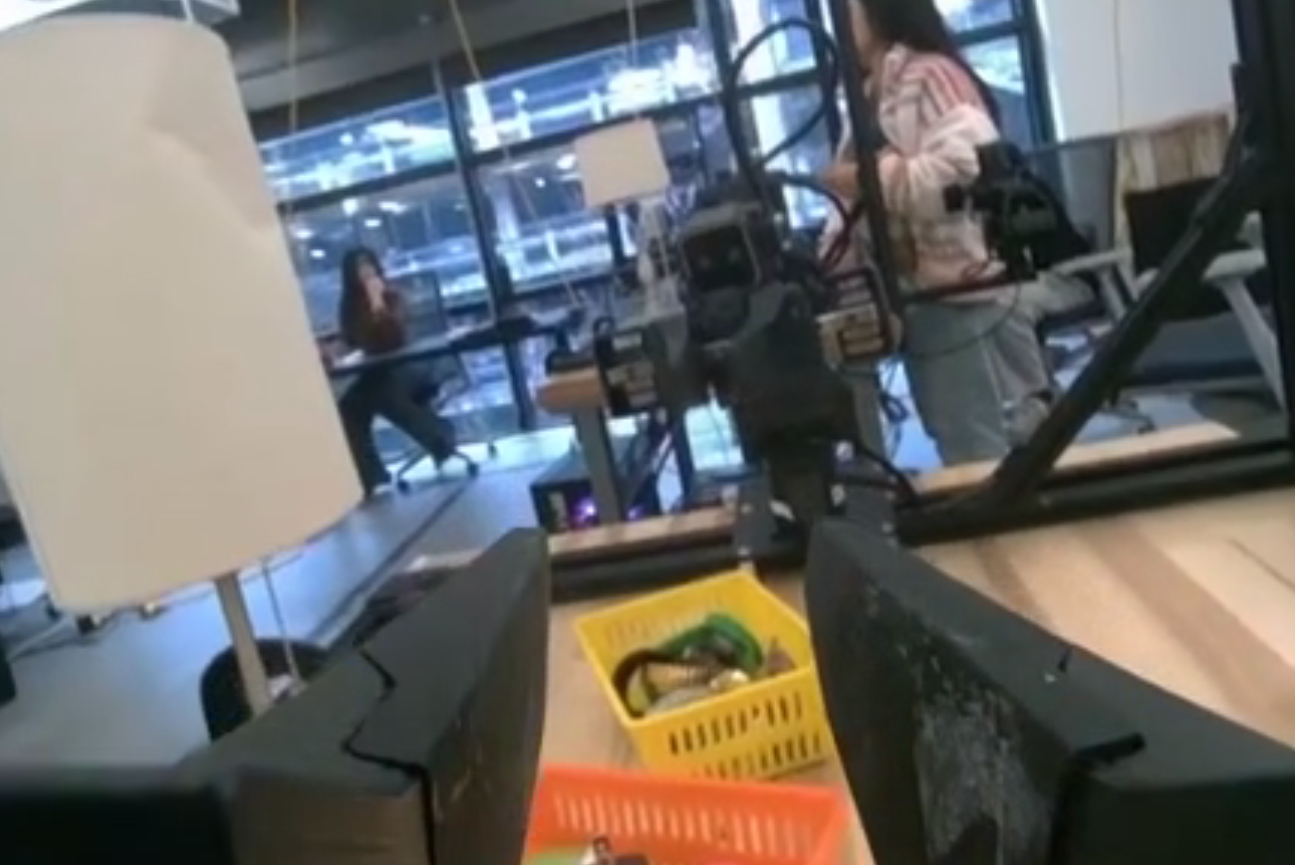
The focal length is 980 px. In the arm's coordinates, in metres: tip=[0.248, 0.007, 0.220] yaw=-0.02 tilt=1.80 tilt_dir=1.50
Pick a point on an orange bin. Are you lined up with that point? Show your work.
Orange bin: at (691, 821)
Spot straight below the gripper: below the image
Error right in the image: about -0.013 m
Error up in the image: about 0.270 m
Image right, in the arm's axes = (cos(yaw), sin(yaw)) = (cos(-0.02), sin(-0.02)) = (1.000, -0.020)
Image up, in the arm's axes = (-sin(yaw), cos(yaw)) = (0.020, 1.000)
Move = error right * image right + error up * image up = -0.013 * (1.000, -0.020) + 0.270 * (0.020, 1.000) = (-0.008, 0.270) m
Goal = tip + move = (0.248, 0.007) + (-0.008, 0.270) = (0.240, 0.277) m
Distance to move = sqrt((-0.008)^2 + 0.270^2) = 0.270 m
Lined up (within 0.02 m)? 0.270 >= 0.02, so no
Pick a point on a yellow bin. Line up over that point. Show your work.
Yellow bin: at (751, 733)
Spot straight below the gripper: below the image
Error right in the image: about 0.022 m
Error up in the image: about 0.349 m
Image right, in the arm's axes = (cos(yaw), sin(yaw)) = (cos(-0.02), sin(-0.02)) = (1.000, -0.020)
Image up, in the arm's axes = (-sin(yaw), cos(yaw)) = (0.020, 1.000)
Move = error right * image right + error up * image up = 0.022 * (1.000, -0.020) + 0.349 * (0.020, 1.000) = (0.029, 0.349) m
Goal = tip + move = (0.248, 0.007) + (0.029, 0.349) = (0.277, 0.356) m
Distance to move = sqrt(0.029^2 + 0.349^2) = 0.350 m
Lined up before the move (within 0.02 m)? 0.350 >= 0.02, so no
